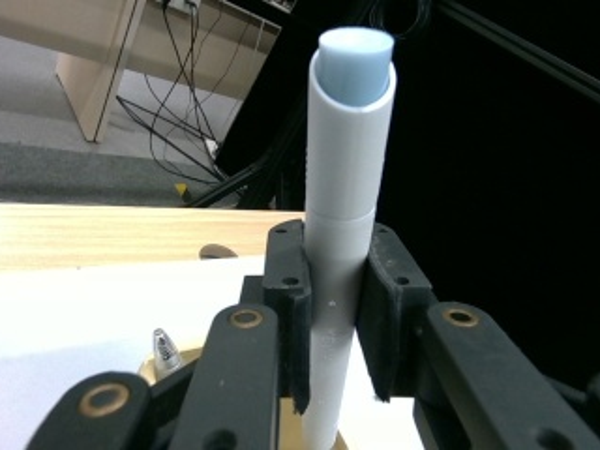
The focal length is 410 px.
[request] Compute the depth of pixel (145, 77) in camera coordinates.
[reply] Approx. 222.3 cm.
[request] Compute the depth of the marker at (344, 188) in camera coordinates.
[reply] Approx. 7.6 cm.
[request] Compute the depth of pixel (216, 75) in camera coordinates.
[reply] Approx. 177.4 cm.
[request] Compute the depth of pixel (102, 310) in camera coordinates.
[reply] Approx. 29.7 cm.
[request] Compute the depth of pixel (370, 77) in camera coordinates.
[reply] Approx. 6.3 cm.
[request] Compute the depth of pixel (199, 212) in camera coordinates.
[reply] Approx. 48.5 cm.
